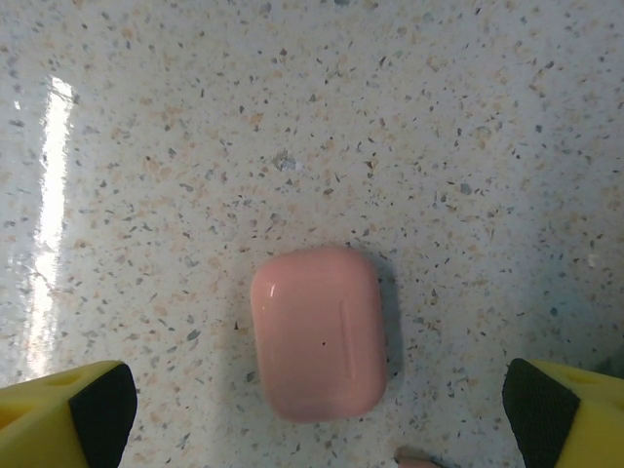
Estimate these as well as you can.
true width of the pink case (centimeters)	4.3
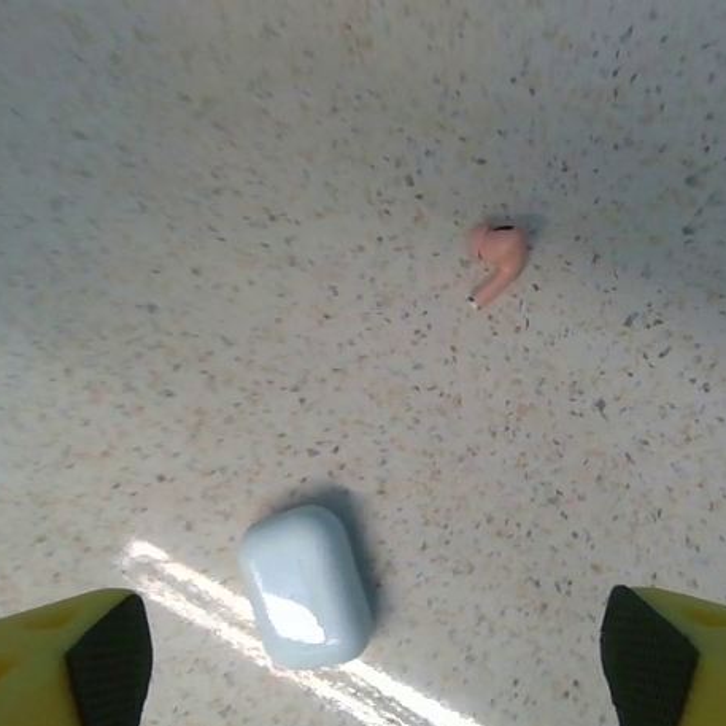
true width of the closed white case (centimeters)	4.3
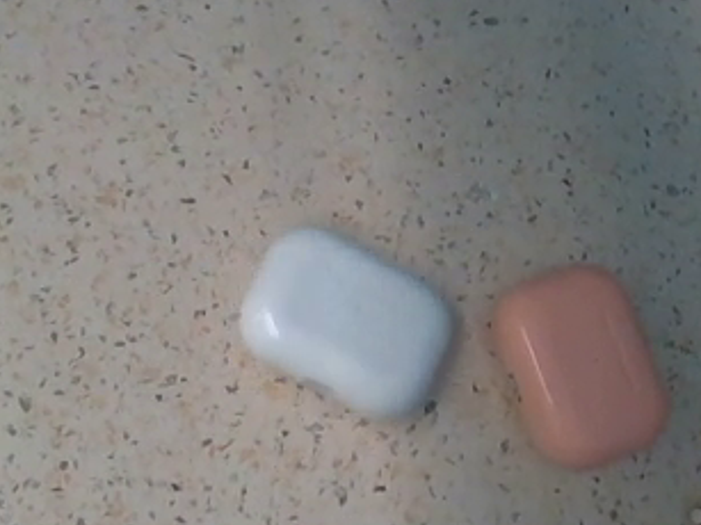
true width of the white case (centimeters)	4.5
